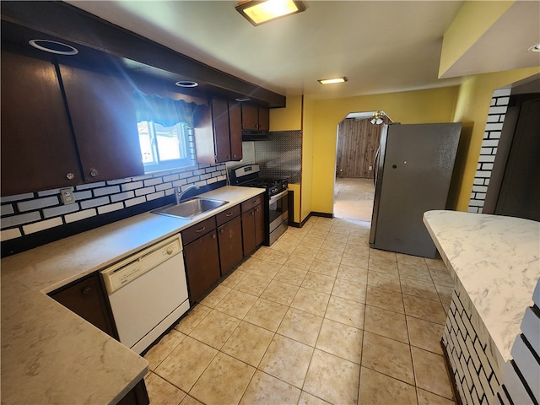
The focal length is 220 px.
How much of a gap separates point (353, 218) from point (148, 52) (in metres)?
3.95

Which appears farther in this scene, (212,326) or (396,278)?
(396,278)

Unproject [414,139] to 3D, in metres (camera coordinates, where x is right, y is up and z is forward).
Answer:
(1.72, 0.75, 2.56)

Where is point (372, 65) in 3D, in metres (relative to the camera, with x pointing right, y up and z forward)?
(0.97, 1.29, 2.03)

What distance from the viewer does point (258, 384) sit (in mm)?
1404

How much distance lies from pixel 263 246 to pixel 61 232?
2232 millimetres

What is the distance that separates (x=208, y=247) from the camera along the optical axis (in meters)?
2.10

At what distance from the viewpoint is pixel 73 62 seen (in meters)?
1.26

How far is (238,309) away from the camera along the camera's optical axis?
203 cm

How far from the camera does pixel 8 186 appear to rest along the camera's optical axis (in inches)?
42.4

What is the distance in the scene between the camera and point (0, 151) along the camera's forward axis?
104cm

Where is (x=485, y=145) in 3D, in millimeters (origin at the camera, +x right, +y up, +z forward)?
(2100, 555, 2096)

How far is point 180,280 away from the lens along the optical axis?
1.81m

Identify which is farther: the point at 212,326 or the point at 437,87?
the point at 437,87

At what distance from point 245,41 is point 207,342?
2.27 meters

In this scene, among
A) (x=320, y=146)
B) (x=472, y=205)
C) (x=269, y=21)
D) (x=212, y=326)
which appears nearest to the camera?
(x=269, y=21)

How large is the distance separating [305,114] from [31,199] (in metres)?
3.30

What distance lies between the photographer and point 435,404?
127 centimetres

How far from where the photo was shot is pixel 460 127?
7.77 ft

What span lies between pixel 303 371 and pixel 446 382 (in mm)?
921

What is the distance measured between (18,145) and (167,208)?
3.77 feet

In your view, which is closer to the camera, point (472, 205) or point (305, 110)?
point (472, 205)

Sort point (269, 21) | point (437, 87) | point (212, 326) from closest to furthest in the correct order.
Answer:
point (269, 21) < point (212, 326) < point (437, 87)
